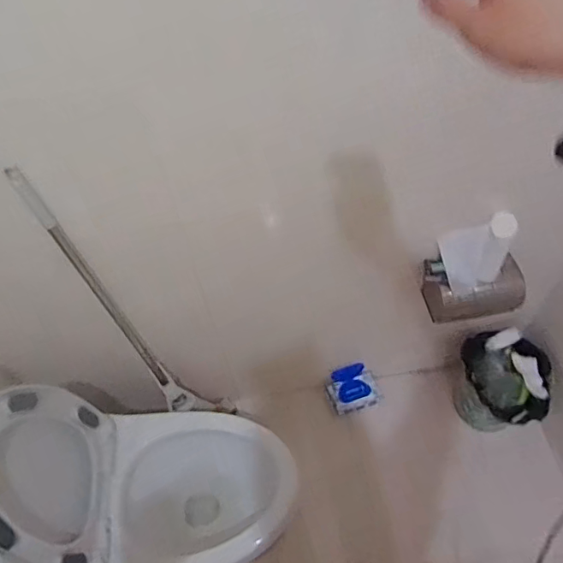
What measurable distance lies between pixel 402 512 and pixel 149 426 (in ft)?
2.487

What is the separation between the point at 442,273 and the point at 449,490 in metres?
0.668

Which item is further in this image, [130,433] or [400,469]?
[400,469]

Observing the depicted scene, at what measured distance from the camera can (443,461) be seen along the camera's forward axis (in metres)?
1.408

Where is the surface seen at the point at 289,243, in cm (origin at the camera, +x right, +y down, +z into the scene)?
(2.3, -10.7, 135.7)

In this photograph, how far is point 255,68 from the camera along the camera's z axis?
42.02 inches

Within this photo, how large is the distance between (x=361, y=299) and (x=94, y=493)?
0.850 metres

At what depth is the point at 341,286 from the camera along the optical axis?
1.406 metres

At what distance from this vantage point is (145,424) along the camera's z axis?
1249mm

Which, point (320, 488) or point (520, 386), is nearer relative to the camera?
point (520, 386)

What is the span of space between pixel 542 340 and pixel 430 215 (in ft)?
1.730

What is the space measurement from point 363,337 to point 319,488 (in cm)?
46.4

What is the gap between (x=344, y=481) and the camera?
4.687ft

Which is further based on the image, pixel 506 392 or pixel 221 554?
pixel 506 392

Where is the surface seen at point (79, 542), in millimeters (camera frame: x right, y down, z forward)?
(-390, 503, 927)

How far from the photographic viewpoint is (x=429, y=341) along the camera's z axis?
1.477 m

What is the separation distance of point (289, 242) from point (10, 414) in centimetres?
79.0

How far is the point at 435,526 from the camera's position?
4.396ft

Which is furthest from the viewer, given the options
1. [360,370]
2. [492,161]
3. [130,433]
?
[360,370]

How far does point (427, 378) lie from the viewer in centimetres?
151.9

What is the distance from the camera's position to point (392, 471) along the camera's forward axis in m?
1.439

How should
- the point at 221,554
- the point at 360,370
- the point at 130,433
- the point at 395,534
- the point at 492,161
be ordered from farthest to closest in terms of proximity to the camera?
the point at 360,370, the point at 395,534, the point at 130,433, the point at 221,554, the point at 492,161

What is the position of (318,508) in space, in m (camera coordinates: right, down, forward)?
(0.108, 0.660, 1.400)
